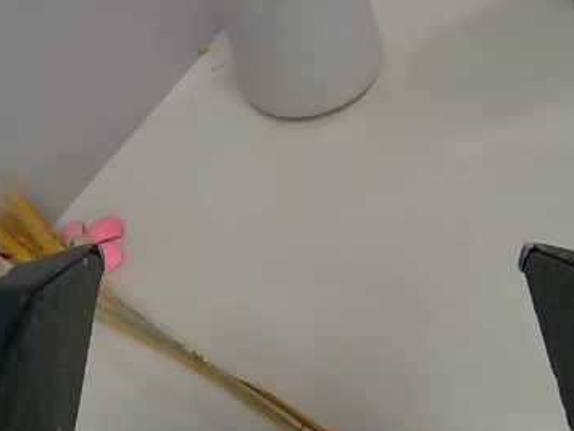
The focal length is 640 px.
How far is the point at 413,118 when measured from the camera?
13.66 inches

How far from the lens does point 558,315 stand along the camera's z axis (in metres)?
0.096

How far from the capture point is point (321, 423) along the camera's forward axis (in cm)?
26.2

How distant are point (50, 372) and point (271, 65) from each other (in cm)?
26.5

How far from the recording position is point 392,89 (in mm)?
363

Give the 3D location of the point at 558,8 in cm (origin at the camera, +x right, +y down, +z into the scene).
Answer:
(15.0, -11.5, 36.1)

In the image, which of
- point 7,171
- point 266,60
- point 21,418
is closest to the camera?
point 21,418

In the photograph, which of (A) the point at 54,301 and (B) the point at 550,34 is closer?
(A) the point at 54,301

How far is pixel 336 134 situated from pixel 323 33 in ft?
0.207

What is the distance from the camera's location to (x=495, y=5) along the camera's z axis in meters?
0.377

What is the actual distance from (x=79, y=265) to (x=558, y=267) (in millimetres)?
71

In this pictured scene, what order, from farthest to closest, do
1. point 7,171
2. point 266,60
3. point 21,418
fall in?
point 7,171, point 266,60, point 21,418

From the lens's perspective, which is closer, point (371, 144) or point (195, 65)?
point (371, 144)

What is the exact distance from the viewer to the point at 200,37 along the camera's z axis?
0.429m

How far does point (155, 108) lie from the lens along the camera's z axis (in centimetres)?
40.7

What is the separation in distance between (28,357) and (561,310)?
74mm

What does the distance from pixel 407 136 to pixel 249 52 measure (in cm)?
9.4

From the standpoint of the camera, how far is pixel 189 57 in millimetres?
423

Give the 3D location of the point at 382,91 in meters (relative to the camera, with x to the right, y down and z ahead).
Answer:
(0.054, -0.070, 0.364)

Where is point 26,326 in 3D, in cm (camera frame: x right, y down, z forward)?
(-2.9, 1.3, 7.0)

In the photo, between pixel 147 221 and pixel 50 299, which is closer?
pixel 50 299

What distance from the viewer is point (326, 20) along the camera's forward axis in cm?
30.6

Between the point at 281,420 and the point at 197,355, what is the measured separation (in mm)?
52
